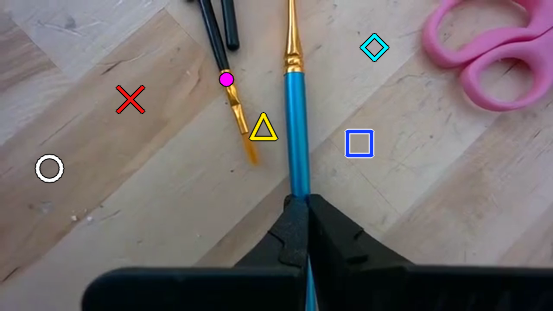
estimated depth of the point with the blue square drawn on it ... 0.113 m
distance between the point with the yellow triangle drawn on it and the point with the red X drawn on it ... 0.052 m
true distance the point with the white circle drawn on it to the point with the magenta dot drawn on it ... 0.075 m
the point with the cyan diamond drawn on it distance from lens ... 0.114 m
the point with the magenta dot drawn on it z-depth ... 0.108 m
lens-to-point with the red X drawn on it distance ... 0.107 m
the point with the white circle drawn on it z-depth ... 0.105 m
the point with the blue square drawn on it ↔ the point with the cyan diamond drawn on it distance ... 0.040 m
